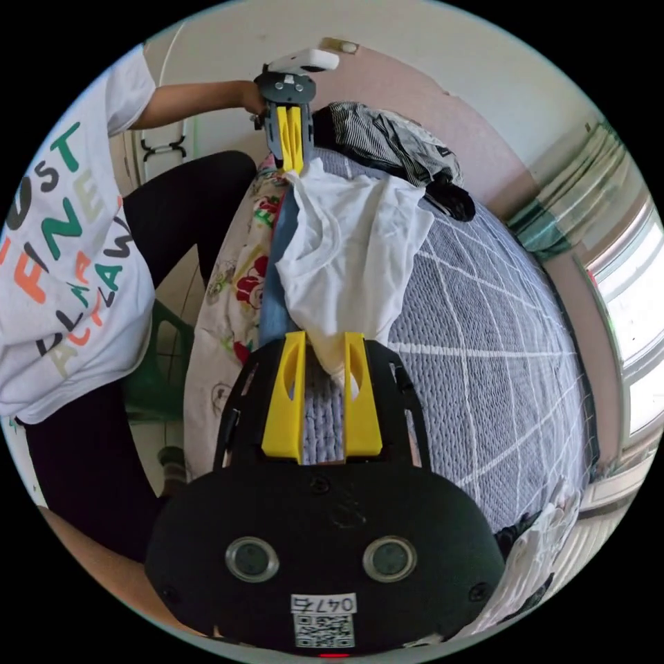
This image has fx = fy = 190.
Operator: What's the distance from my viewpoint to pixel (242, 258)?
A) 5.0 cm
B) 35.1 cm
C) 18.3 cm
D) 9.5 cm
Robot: C) 18.3 cm
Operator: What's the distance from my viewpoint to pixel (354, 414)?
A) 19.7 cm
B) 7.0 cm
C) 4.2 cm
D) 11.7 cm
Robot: B) 7.0 cm
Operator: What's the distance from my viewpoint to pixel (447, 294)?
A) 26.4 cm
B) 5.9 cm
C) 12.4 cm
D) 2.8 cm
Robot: A) 26.4 cm
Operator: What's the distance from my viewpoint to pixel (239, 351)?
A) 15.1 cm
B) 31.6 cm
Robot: A) 15.1 cm
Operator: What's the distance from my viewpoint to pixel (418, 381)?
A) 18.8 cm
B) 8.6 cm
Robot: A) 18.8 cm
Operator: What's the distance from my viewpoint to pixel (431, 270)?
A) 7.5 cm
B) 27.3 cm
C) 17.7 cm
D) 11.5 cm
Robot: B) 27.3 cm
